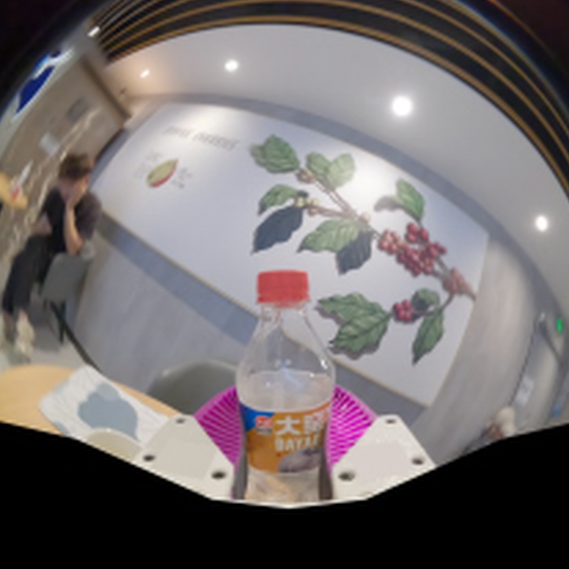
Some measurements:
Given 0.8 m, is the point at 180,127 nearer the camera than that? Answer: no
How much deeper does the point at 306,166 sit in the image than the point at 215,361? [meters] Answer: 0.286
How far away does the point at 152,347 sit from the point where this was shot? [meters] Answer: 1.211
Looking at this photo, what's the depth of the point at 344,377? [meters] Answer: 1.118
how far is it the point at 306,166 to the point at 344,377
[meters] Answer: 1.206
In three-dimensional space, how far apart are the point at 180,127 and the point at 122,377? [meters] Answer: 1.902
